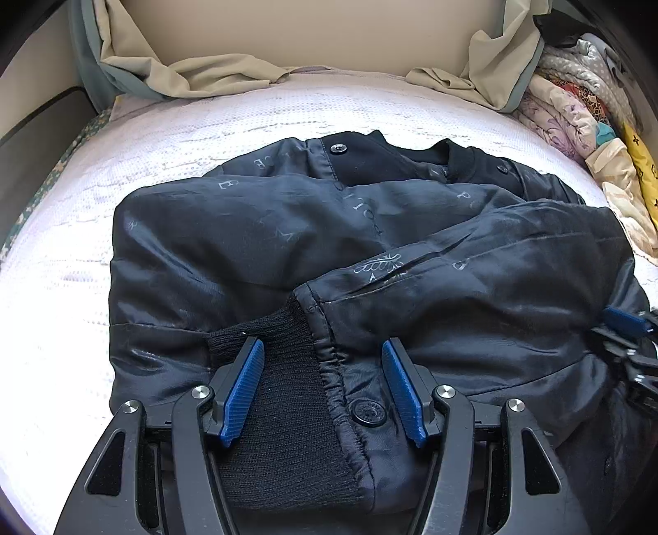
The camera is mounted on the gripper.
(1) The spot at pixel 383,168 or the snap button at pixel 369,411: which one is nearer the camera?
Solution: snap button at pixel 369,411
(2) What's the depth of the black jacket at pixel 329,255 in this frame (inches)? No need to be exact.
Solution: 5
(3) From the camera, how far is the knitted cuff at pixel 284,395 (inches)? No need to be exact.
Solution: 4
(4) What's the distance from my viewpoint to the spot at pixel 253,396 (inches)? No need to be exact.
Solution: 4
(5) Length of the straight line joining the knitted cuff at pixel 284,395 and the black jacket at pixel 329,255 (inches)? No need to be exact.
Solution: 3
